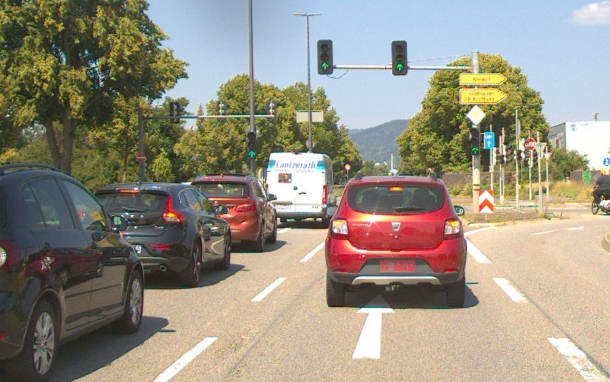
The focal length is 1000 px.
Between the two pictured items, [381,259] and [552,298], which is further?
[552,298]

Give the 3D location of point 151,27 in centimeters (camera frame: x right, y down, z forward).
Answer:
(-967, -991, 6484)

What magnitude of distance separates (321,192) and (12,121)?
2769cm

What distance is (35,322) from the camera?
24.5ft

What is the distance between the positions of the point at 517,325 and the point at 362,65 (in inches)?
1288

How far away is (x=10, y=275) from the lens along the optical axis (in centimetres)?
725

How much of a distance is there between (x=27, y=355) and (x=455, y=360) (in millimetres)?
3408

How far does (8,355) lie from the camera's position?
710 cm

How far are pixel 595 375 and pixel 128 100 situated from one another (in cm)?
6081

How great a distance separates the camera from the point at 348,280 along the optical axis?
38.7 feet

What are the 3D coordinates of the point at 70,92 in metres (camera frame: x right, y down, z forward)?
(-13.44, -5.42, 59.33)

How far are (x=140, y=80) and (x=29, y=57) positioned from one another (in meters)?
7.58

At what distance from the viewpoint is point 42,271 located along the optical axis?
25.0 feet

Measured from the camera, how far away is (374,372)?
7974mm

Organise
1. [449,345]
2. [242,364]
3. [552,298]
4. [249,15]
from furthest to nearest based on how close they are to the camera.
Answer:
1. [249,15]
2. [552,298]
3. [449,345]
4. [242,364]

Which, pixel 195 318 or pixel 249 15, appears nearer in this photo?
pixel 195 318

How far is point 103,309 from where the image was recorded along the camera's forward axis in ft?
30.1

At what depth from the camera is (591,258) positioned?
19.2m

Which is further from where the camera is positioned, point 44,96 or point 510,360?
point 44,96

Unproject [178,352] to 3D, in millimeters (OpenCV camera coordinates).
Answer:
(-1119, 1367, 9066)

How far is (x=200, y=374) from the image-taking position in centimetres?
805

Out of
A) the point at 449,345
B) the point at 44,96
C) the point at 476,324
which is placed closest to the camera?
the point at 449,345

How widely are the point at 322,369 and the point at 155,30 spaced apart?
5855 centimetres
